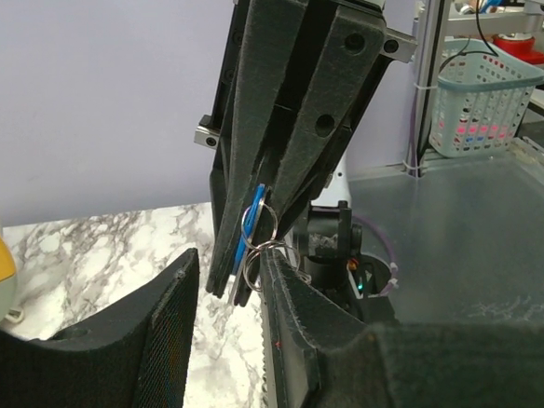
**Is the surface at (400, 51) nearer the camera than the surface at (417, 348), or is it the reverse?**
The surface at (417, 348)

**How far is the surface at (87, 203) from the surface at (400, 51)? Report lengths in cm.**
Around 80.2 cm

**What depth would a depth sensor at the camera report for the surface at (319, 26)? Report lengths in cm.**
Around 16.2 cm

